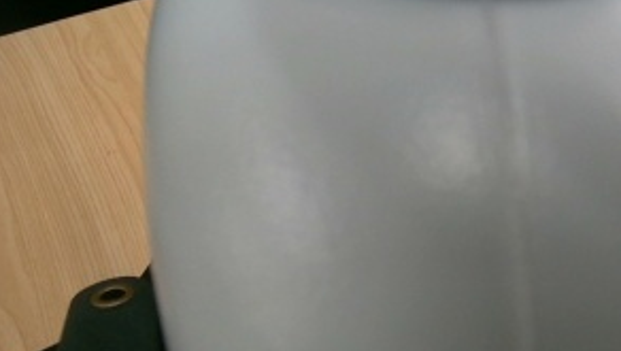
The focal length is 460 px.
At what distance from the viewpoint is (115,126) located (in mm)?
344

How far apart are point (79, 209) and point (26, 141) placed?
8.1 cm

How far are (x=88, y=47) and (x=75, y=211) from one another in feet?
0.576

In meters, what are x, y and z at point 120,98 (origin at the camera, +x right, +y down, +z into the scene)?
(-0.147, -0.059, 0.363)

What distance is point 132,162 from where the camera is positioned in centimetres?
32.1

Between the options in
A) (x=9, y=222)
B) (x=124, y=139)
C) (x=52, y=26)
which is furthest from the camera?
(x=52, y=26)

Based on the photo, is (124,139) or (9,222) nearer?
(9,222)

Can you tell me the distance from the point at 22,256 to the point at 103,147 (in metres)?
0.090

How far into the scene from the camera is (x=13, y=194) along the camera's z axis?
1.002 ft

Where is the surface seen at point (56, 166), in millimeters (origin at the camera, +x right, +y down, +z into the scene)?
(-173, -6, 320)

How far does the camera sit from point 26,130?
1.117ft

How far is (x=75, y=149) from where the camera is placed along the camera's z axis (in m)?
0.329

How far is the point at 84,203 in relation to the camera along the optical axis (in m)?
0.300

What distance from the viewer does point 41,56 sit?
396mm

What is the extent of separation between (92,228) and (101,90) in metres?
0.131

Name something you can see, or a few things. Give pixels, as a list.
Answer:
- bottle (462, 190)

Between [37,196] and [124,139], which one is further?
[124,139]

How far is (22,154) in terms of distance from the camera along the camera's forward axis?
0.327 m
